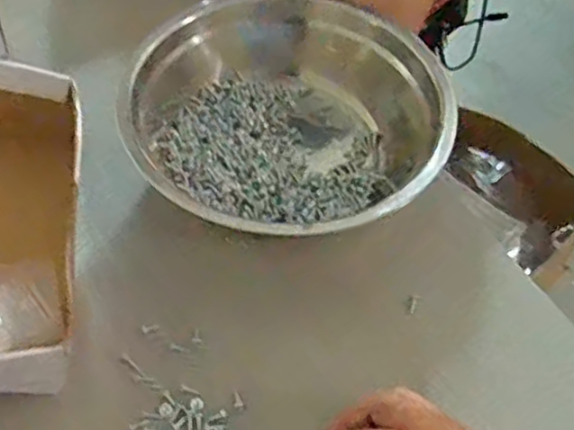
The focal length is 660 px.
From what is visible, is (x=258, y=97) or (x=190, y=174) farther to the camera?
(x=258, y=97)

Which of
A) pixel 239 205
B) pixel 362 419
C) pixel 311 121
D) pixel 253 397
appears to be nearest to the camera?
pixel 362 419

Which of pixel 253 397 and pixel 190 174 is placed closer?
pixel 253 397

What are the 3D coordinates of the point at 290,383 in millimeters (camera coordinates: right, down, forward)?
(2, 115, 447)

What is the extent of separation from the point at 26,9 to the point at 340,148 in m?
0.347

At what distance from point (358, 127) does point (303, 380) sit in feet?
0.773

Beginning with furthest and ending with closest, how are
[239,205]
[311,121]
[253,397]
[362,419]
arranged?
[311,121] → [239,205] → [253,397] → [362,419]

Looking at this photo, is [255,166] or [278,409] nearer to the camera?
[278,409]

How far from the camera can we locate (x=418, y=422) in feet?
1.285

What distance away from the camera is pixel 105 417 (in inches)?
16.45

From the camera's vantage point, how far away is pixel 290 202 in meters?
0.518

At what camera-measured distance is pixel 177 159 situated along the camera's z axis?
53.2 cm

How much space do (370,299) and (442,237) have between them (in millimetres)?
78

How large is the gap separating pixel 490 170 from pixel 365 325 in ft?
2.301

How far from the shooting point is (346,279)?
49.5 cm

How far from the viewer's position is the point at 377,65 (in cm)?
56.4

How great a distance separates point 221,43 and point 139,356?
29.4 centimetres

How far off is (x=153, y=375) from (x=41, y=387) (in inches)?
2.91

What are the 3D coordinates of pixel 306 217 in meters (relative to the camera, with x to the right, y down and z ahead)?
(0.015, 0.002, 0.508)

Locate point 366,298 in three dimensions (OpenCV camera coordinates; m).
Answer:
(0.058, 0.061, 0.489)

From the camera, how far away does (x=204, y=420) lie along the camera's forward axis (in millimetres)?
422

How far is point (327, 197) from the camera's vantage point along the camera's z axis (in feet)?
1.722

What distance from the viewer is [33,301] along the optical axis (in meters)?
0.468
